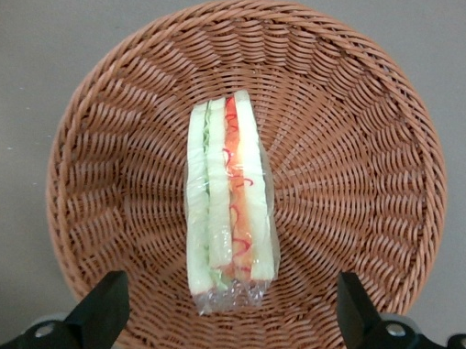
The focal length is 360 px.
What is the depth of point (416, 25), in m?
0.308
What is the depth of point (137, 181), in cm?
29.8
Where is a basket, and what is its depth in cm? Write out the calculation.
Location: (370, 104)
Edge pixels: (47, 189), (446, 189)
Size in pixels = 446 − 47 = 399 px
Actual size ≈ 29.1 cm
Depth = focal length × actual size ÷ size in pixels = 360 × 29.1 ÷ 399 = 26.3 cm
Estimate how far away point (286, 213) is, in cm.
30.3
